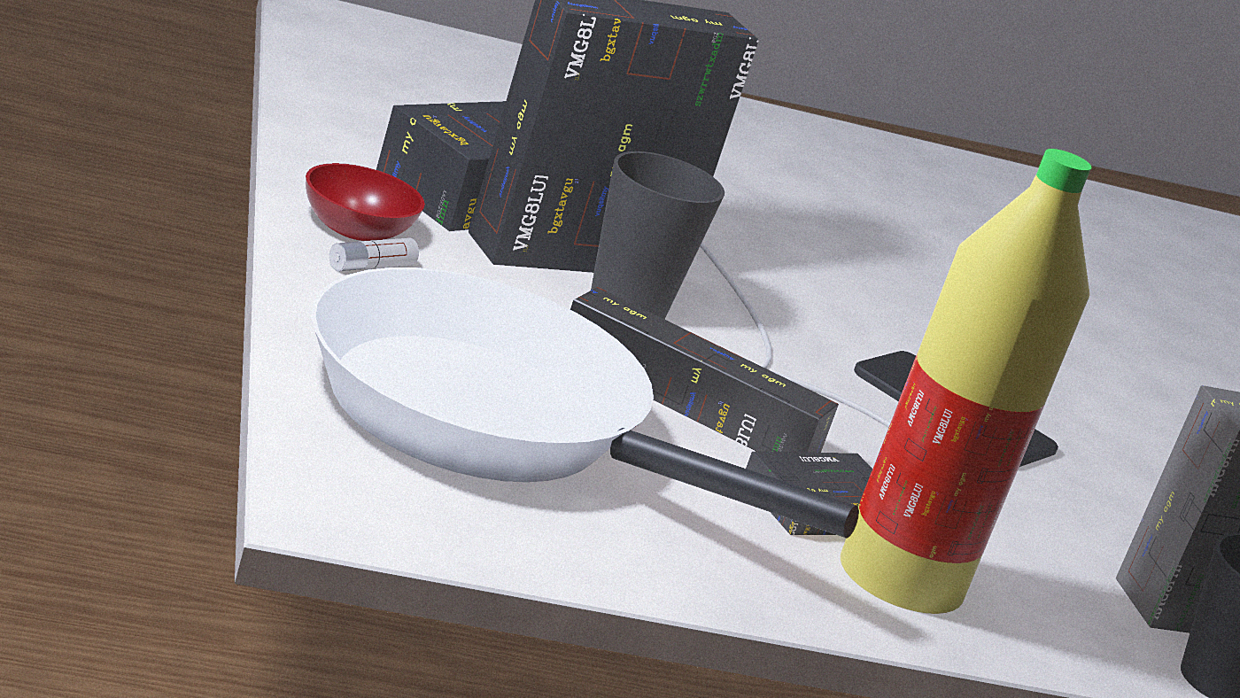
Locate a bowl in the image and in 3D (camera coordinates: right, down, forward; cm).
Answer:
[361,201], at (-20.4, -11.6, 187.6)

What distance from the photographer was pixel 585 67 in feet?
5.936

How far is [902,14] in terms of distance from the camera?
4.507 metres

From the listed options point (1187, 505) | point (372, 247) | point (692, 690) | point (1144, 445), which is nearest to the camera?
point (1187, 505)

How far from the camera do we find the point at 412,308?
1701mm

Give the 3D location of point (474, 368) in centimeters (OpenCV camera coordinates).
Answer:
(-10.3, 1.3, 168.4)

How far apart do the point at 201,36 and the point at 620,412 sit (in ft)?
8.062

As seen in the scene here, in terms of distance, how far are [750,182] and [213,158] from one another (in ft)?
4.858

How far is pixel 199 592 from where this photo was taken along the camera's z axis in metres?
2.472

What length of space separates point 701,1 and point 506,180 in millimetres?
2617

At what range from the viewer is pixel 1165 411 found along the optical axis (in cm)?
200.1

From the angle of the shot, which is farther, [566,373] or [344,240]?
[344,240]

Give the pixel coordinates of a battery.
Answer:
(374,254)

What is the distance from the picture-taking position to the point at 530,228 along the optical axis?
186.3cm

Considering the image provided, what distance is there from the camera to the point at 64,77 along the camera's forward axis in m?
3.607

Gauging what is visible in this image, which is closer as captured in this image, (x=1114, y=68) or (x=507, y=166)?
(x=507, y=166)

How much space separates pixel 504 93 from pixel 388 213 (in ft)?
1.281

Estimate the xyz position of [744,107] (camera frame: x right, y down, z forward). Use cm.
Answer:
(12.6, -24.4, 240.2)

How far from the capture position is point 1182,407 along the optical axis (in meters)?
2.022
